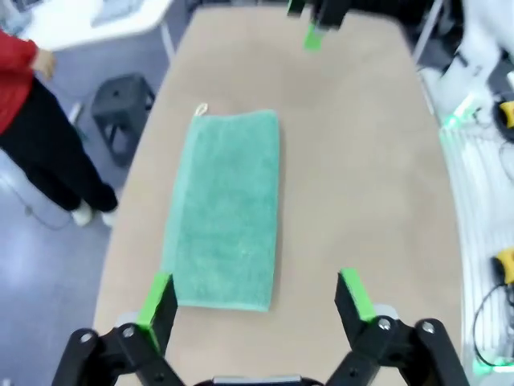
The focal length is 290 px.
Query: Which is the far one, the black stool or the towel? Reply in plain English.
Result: The black stool is more distant.
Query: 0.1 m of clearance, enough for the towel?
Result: nope
